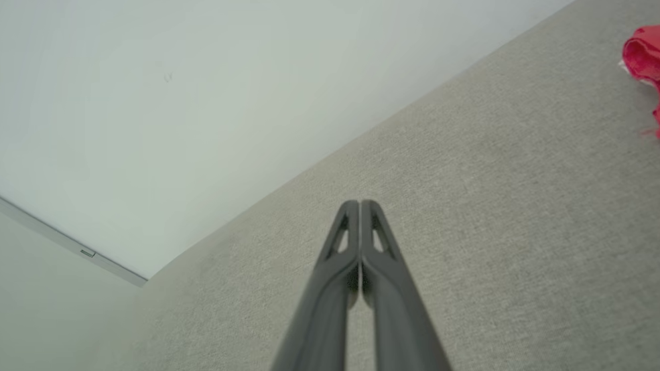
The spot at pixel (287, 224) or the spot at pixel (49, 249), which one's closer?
spot at pixel (287, 224)
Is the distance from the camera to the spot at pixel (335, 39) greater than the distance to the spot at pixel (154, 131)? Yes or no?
no
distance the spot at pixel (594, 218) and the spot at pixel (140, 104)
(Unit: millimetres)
797
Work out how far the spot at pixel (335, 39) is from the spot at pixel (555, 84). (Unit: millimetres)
409
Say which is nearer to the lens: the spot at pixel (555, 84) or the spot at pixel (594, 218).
spot at pixel (594, 218)
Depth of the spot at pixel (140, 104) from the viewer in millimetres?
718
